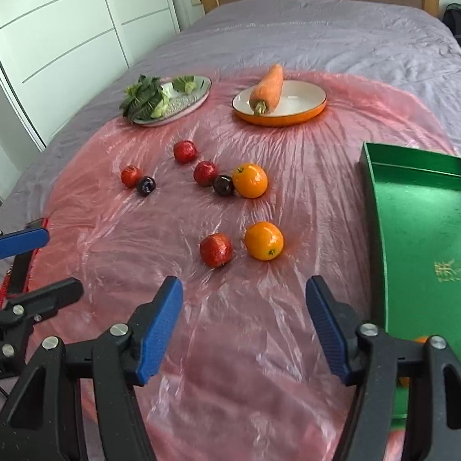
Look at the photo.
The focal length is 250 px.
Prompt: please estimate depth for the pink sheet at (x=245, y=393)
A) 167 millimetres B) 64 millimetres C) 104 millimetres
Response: A)

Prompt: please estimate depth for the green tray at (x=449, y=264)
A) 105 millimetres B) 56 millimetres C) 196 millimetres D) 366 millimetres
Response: C)

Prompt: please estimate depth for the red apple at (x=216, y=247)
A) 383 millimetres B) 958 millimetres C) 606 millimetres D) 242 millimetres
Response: D)

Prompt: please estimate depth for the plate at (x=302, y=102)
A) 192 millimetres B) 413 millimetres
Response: B)

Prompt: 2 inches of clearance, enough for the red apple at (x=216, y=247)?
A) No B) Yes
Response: B)

